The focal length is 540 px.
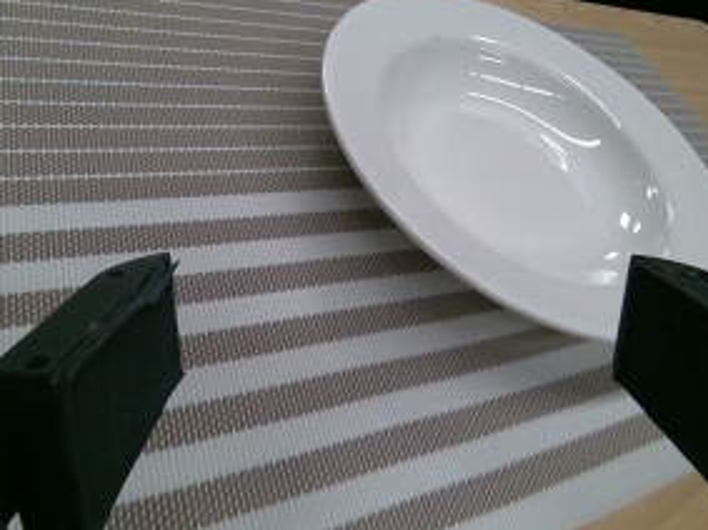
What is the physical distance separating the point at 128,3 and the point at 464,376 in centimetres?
22.8

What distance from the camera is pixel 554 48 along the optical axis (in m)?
0.308

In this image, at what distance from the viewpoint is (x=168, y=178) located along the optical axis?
0.206 m

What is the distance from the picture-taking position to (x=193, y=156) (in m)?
0.216

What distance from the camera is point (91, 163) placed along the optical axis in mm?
198

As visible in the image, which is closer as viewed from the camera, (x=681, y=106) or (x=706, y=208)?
(x=706, y=208)

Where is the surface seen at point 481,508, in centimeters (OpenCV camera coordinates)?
(4.1, 7.9, 17.8)

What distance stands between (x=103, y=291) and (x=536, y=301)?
149 millimetres

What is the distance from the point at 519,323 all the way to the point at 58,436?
0.195m

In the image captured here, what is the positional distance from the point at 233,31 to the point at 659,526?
0.283 meters

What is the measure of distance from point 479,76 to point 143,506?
255 mm

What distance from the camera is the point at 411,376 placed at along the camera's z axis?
0.643 feet

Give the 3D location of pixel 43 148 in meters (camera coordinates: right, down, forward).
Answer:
(-0.113, -0.042, 0.194)

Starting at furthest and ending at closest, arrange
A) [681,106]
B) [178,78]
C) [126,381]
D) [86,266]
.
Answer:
[681,106]
[178,78]
[86,266]
[126,381]

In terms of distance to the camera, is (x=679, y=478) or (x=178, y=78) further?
(x=178, y=78)

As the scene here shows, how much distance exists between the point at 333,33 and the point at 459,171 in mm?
86

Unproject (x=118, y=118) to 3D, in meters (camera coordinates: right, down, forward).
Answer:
(-0.094, -0.058, 0.213)

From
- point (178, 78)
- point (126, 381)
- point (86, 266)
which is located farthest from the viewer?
point (178, 78)

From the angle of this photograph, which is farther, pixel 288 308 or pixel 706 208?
pixel 706 208

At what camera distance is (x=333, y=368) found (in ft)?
0.613

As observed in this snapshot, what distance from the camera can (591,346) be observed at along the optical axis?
0.773ft

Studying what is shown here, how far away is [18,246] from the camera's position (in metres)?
0.171

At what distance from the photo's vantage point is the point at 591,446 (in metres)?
0.207
